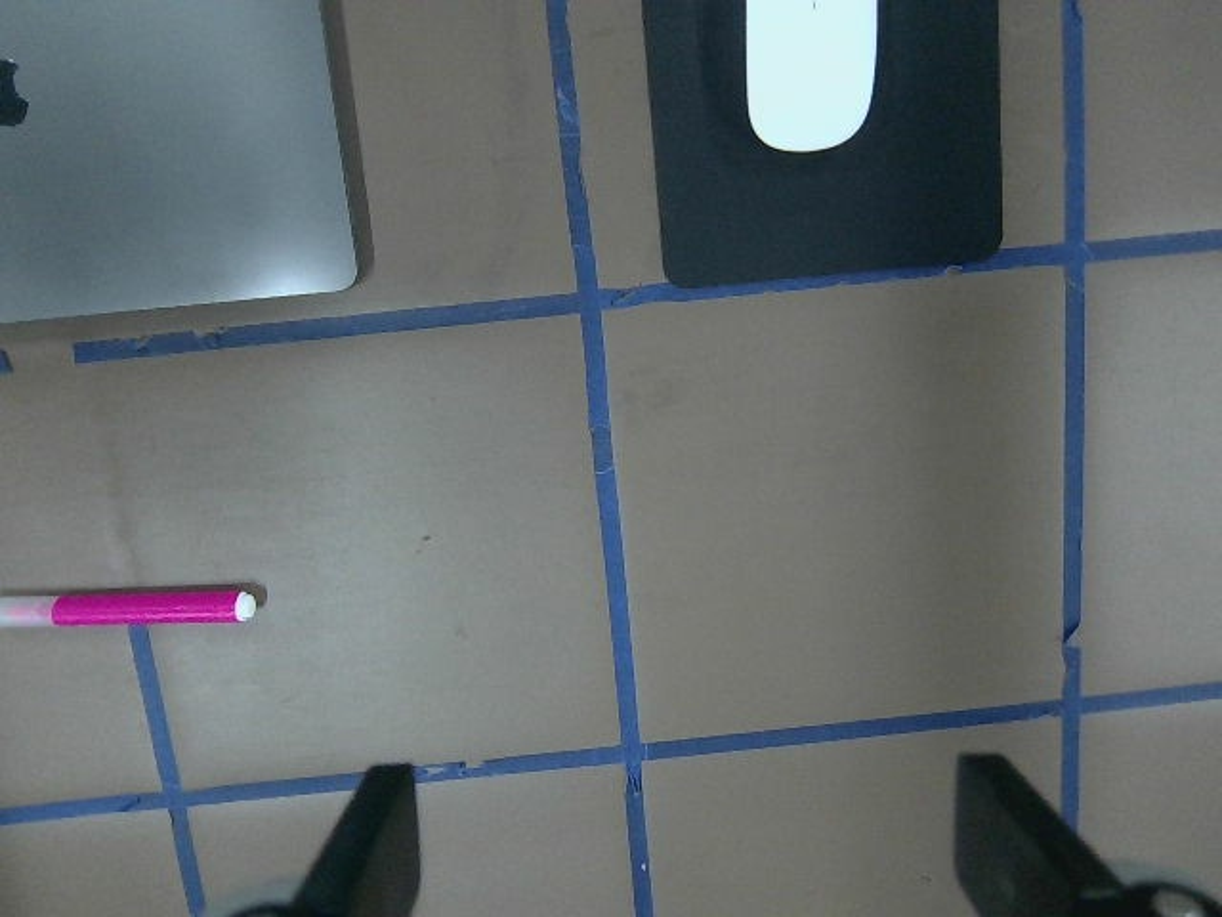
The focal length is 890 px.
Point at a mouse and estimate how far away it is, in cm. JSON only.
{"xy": [812, 77], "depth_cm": 40.1}
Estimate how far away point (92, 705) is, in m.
0.47
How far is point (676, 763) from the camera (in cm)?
48.0
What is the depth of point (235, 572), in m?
0.45
